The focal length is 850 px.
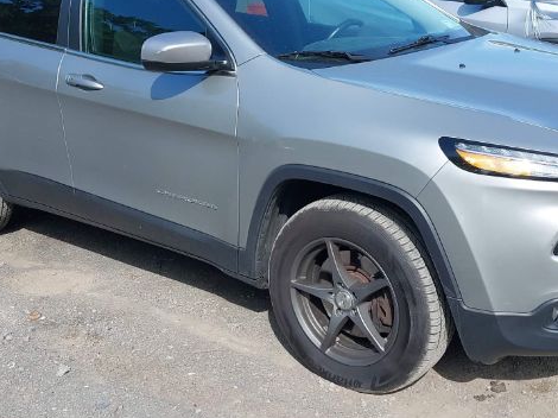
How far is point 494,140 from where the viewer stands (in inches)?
115

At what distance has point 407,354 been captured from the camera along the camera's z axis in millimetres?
3203

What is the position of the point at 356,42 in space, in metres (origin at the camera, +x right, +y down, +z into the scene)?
(0.35, -0.76, 3.79)

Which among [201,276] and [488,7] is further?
[488,7]

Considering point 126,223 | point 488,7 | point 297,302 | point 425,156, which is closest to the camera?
point 425,156

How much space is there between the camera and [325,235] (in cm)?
329

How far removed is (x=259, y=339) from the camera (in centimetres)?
396

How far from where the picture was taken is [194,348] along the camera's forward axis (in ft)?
12.8

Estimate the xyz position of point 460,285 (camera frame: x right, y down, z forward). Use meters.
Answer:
(0.64, 0.27, 3.00)

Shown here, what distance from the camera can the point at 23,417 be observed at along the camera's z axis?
3.42m

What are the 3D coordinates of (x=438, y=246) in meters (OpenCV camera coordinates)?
(0.57, 0.13, 2.99)

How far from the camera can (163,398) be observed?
352 cm

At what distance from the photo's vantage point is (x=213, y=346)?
393 centimetres

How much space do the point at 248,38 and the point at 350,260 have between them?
1045 mm

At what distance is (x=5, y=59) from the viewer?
4.57m

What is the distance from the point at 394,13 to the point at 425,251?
1607 mm

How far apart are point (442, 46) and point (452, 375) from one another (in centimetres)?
150

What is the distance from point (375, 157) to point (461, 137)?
32 centimetres

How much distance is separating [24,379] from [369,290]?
5.11ft

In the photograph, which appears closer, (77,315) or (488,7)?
(77,315)

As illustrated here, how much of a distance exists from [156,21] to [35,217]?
2281 millimetres

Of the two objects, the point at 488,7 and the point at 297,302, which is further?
the point at 488,7

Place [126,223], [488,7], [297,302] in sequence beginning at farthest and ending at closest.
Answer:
[488,7] > [126,223] > [297,302]
